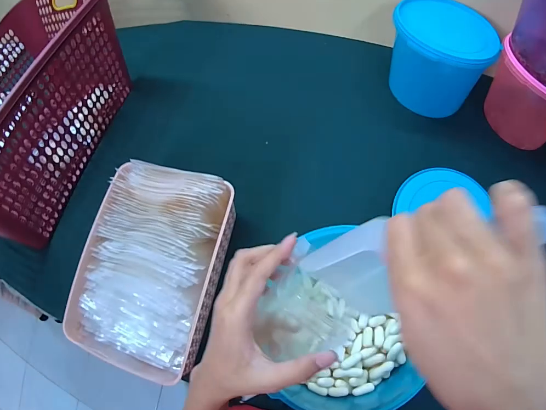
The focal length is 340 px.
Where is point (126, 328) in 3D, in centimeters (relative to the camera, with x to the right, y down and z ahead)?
(-23.0, 18.6, 45.8)

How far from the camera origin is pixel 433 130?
0.735 metres

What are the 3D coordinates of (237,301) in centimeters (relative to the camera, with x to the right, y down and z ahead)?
(-2.5, 6.4, 22.0)

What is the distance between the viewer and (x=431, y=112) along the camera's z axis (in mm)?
620

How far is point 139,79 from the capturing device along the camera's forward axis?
0.716m

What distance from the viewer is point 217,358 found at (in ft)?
0.733

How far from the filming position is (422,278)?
0.382ft

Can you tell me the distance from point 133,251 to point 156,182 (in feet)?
0.363

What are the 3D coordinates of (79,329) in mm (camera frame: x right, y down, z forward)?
(-328, 200, 467)

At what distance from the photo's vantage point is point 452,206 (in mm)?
126

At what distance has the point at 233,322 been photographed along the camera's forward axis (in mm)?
215

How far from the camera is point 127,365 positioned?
41.8cm

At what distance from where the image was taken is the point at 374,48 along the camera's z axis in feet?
2.418
